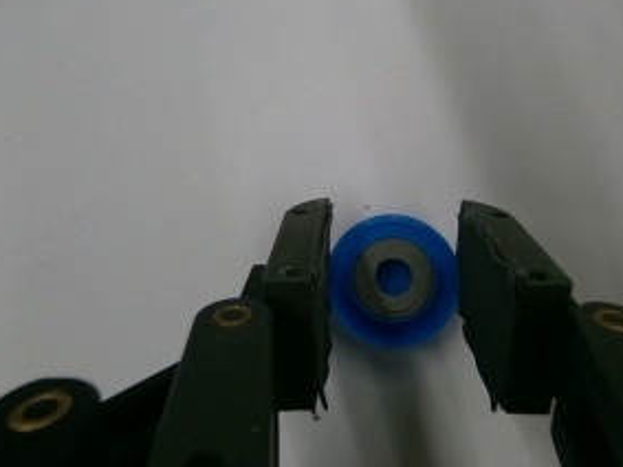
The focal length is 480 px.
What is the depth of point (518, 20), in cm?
14.2
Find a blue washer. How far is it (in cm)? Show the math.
Pixel: (403, 331)
Opposite edges: (392, 214), (392, 346)
Apparent span = 346 − 214 = 132 px
Physical span ≈ 2.3 cm
Depth = focal length × physical span / apparent span = 480 × 2.3 / 132 = 8.4 cm
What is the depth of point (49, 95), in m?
0.131
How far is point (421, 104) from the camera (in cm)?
13.2
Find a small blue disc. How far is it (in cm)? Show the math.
Pixel: (395, 267)
Opposite edges: (392, 214), (392, 346)
Apparent span = 346 − 214 = 132 px
Physical span ≈ 2.3 cm
Depth = focal length × physical span / apparent span = 480 × 2.3 / 132 = 8.4 cm
